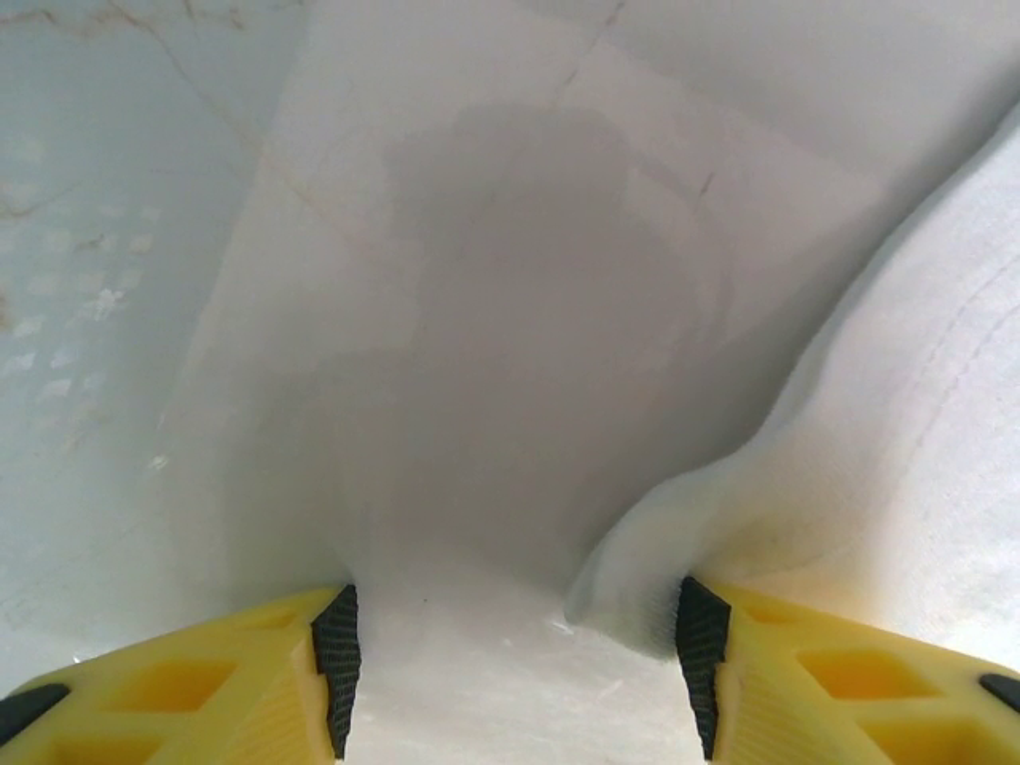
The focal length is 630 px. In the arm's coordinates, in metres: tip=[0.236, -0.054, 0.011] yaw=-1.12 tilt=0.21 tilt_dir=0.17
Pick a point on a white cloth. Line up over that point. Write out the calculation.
White cloth: pixel (925, 415)
Where the gripper would land: (521, 614)
Gap right in the image ≈ 0.055 m
Gap up in the image ≈ 0.031 m
Image right, in the arm's axes = (cos(yaw), sin(yaw)) = (cos(-1.12), sin(-1.12)) = (0.436, -0.900)
Image up, in the arm's axes = (-sin(yaw), cos(yaw)) = (0.900, 0.436)
Move = gap right · image right + gap up · image up = 0.055 · (0.436, -0.900) + 0.031 · (0.900, 0.436) = (0.052, -0.036) m
Goal = tip + move = (0.236, -0.054) + (0.052, -0.036) = (0.288, -0.090) m
Length of the move = √(0.052² + (-0.036)²) = 0.063 m
Lined up to begin with (within 0.02 m)? 0.063 ≥ 0.02, so no
